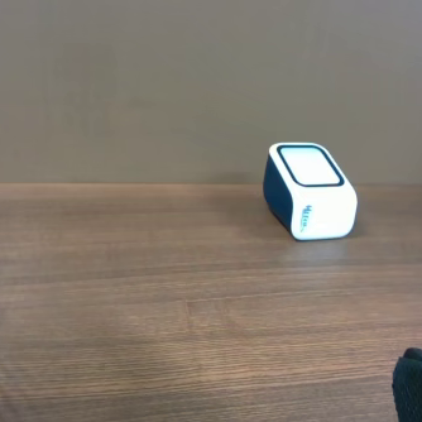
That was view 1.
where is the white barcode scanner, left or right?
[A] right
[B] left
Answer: A
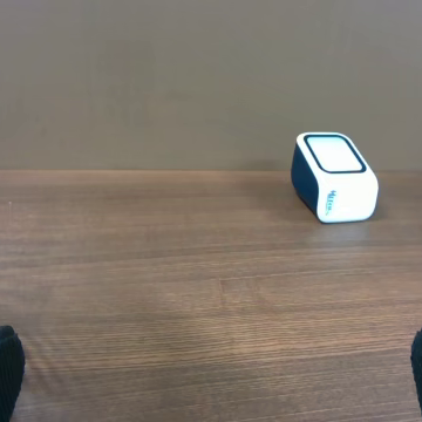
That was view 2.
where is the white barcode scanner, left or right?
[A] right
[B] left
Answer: A
